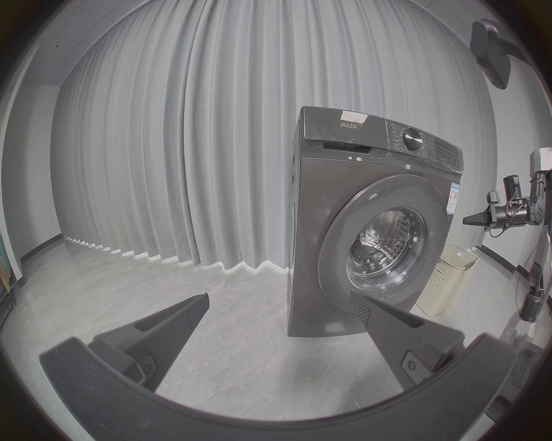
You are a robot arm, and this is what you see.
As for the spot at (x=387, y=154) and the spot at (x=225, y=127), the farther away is the spot at (x=225, y=127).
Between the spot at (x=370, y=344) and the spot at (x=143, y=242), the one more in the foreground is the spot at (x=370, y=344).
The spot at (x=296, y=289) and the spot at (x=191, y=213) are 80.5 centimeters apart.
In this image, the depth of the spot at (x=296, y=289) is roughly 45.0 centimeters.
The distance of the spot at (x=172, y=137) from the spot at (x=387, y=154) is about 107.7 centimeters.
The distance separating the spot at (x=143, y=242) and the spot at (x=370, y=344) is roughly 166.9 centimeters.
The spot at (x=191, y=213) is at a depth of 89.7 centimeters.
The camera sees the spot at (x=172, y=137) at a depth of 74.2 centimeters.
